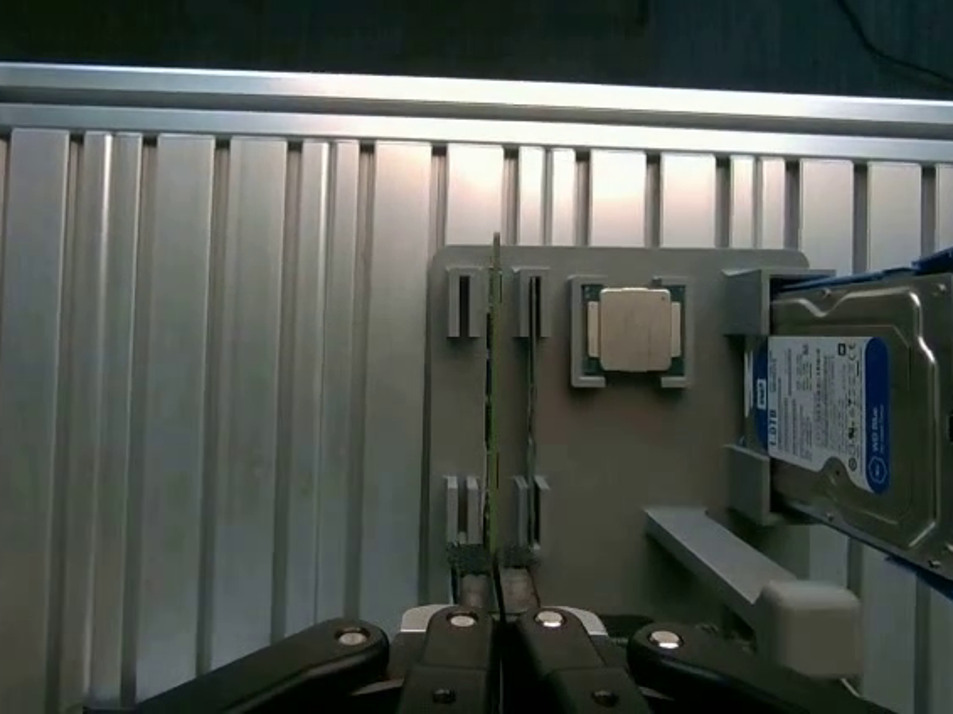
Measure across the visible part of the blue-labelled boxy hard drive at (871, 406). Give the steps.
Physical span ≈ 10.4 cm
Edge pixels: (871, 273), (871, 543)
Span in the image = 543 - 273 = 270 px
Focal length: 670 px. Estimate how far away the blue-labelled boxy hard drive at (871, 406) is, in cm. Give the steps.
Depth = focal length * physical span / span in the image = 670 * 10.4 / 270 = 25.8 cm
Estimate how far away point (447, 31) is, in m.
1.224
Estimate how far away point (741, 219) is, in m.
0.370
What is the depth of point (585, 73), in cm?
123.5
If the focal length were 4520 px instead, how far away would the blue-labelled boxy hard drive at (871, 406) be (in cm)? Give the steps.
Depth = focal length * physical span / span in the image = 4520 * 10.4 / 270 = 174.1 cm
